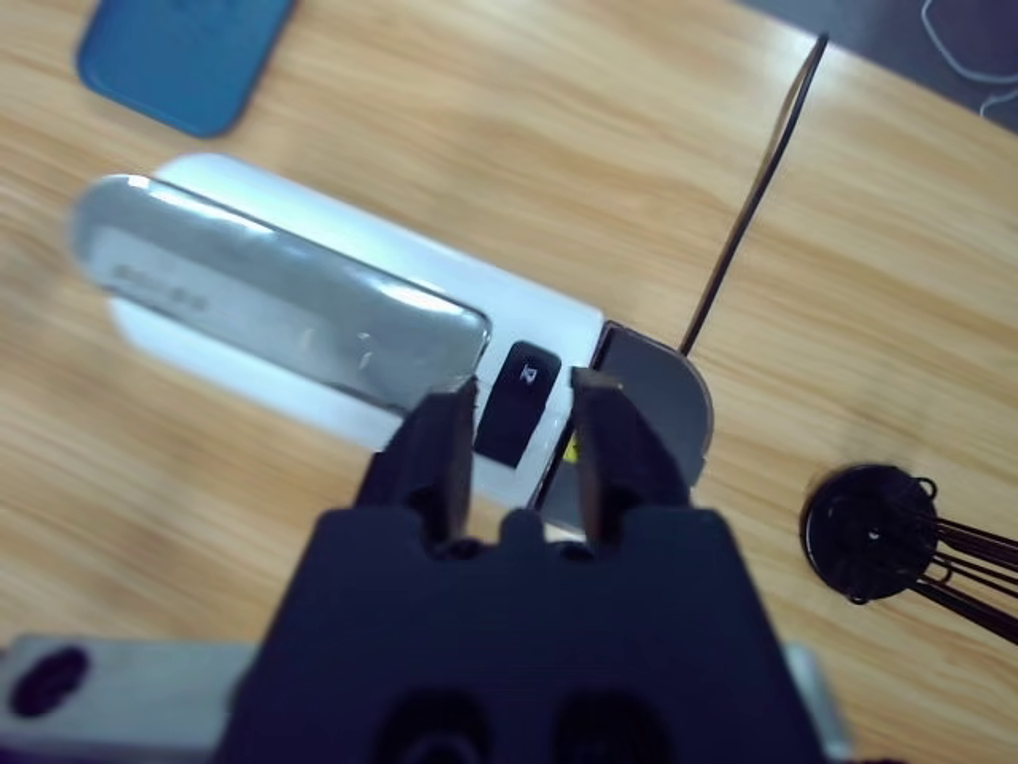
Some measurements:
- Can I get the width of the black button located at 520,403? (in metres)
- 0.021 m
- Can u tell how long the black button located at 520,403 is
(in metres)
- 0.046 m
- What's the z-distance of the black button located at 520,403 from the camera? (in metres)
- 0.179 m
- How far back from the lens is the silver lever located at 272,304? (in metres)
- 0.181 m
